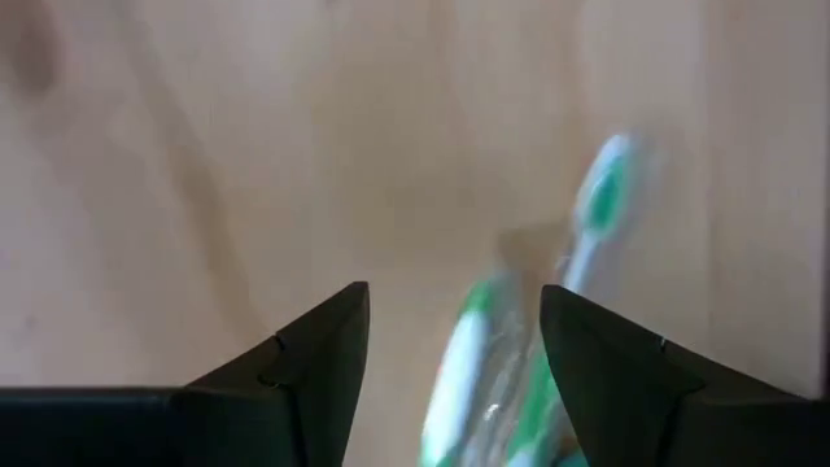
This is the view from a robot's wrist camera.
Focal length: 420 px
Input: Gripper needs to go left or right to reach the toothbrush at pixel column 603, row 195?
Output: right
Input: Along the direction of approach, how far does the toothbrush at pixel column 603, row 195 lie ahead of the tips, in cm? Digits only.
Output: 4.7
